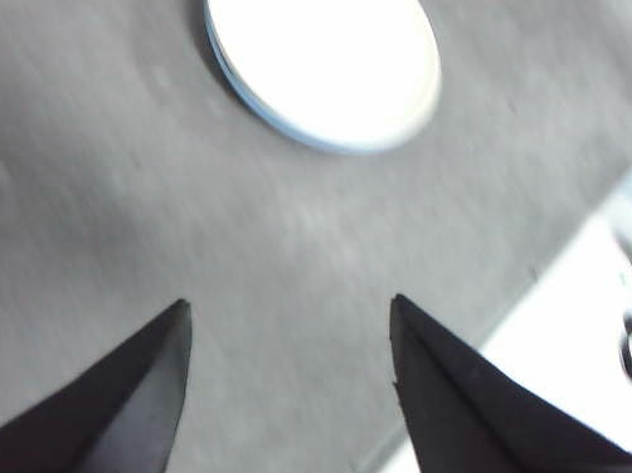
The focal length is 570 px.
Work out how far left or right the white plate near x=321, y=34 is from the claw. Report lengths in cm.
Right: 2.3 centimetres.

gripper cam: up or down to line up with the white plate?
Up.

